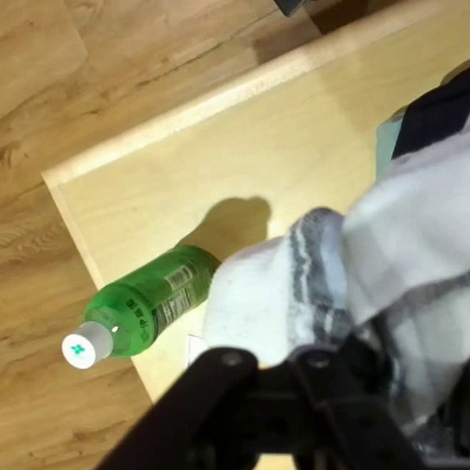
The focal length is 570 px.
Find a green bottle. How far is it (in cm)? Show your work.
Position in the image: (150, 297)
Edge pixels: (117, 280), (161, 332)
Size in the image = sqrt((161 - 117)**2 + (332 - 280)**2) = 68 px
True size ~ 5.9 cm
Distance from the camera = focal length * true size / size in the image = 570 * 5.9 / 68 = 49.5 cm
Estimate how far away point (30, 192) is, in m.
1.174
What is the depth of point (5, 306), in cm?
128.3
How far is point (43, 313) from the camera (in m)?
1.260
